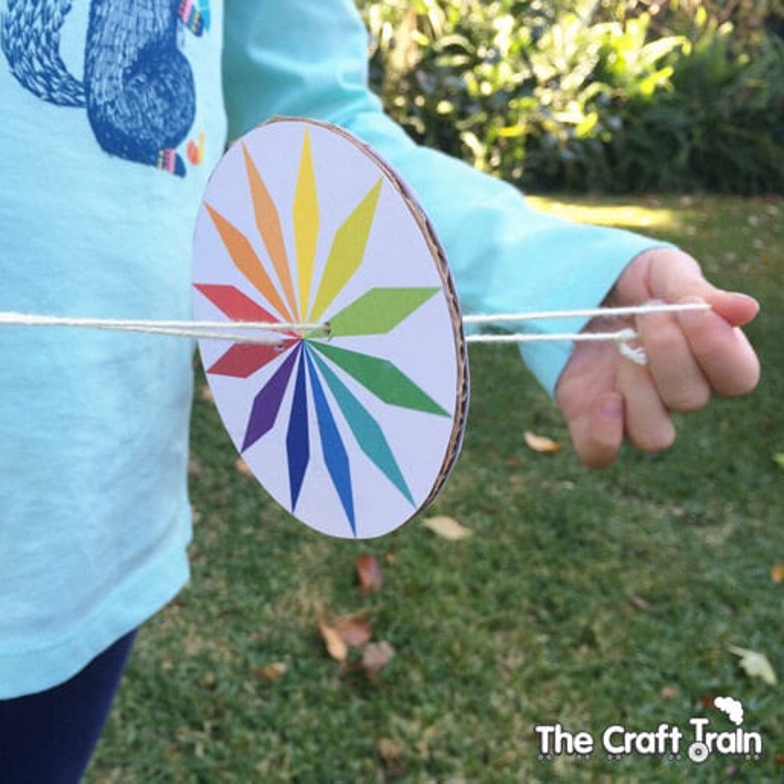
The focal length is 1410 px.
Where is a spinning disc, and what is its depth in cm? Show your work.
Position in the image: (331, 327)
Edge pixels: (279, 119), (380, 534)
Span in the image = √((380 - 279)² + (534 - 119)²) = 427 px
Physical span ≈ 10.5 cm
Distance from the camera = focal length × physical span / span in the image = 1410 × 10.5 / 427 = 34.7 cm
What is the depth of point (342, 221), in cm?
33.8
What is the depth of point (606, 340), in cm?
40.5
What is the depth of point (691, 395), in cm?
38.0
